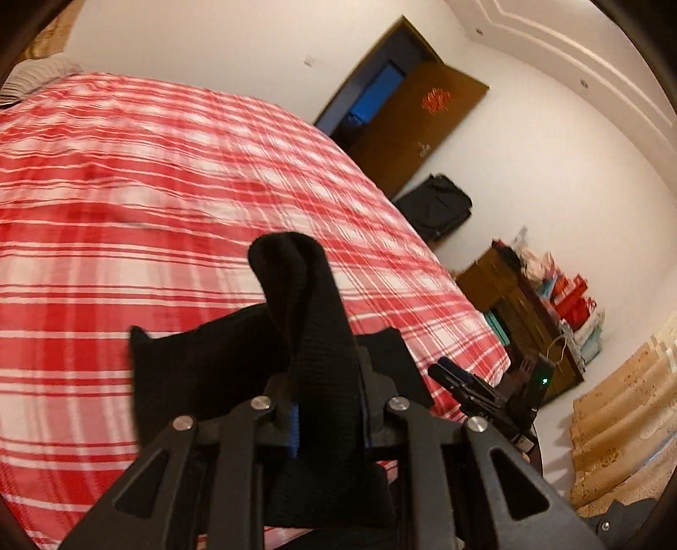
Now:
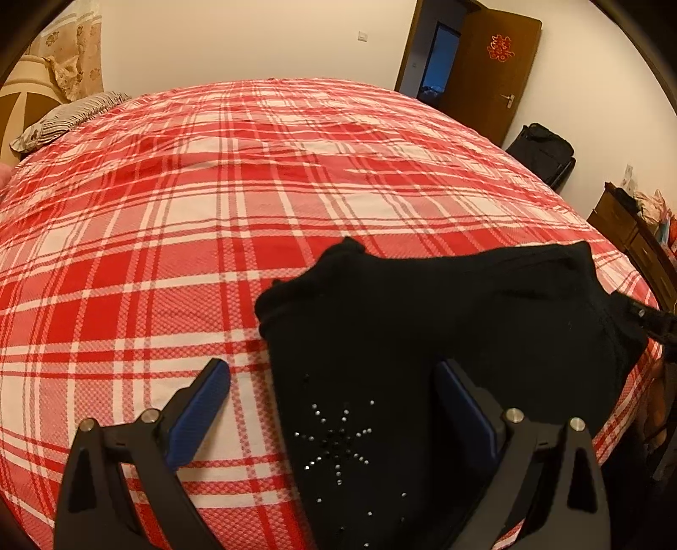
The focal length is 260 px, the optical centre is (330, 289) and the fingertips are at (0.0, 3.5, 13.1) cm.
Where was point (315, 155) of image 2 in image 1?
[219, 224]
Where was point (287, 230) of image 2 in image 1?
[195, 302]
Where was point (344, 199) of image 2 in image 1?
[233, 274]
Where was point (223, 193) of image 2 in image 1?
[154, 261]
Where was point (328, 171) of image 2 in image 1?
[226, 243]
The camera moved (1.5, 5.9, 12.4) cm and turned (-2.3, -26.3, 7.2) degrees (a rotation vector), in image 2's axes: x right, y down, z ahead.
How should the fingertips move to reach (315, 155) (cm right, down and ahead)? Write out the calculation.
Same point in image 1: (219, 224)
Lens distortion: too large to triangulate
Depth ≈ 29.5 cm
Right of the camera ≈ -1.9 cm
Down from the camera ≈ -16.7 cm
Offset = (right, down, depth) − fingertips = (-1.9, -16.7, 29.5) − (0.0, 3.5, 13.1) = (-1.9, -20.2, 16.4) cm
If I closed now, would that point be between the fingertips? no
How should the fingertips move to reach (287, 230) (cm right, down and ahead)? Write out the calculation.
Same point in image 1: (195, 302)
Lens distortion: too large to triangulate
Depth ≈ 19.0 cm
Right of the camera = (x − centre x) × depth ÷ focal length = (287 − 330) × 19.0 ÷ 260 = -3.1 cm
Down from the camera = (y − centre y) × depth ÷ focal length = (230 − 289) × 19.0 ÷ 260 = -4.3 cm
Offset = (right, down, depth) − fingertips = (-3.1, -4.3, 19.0) − (0.0, 3.5, 13.1) = (-3.1, -7.8, 5.9) cm
If I closed now, would that point be between the fingertips? no
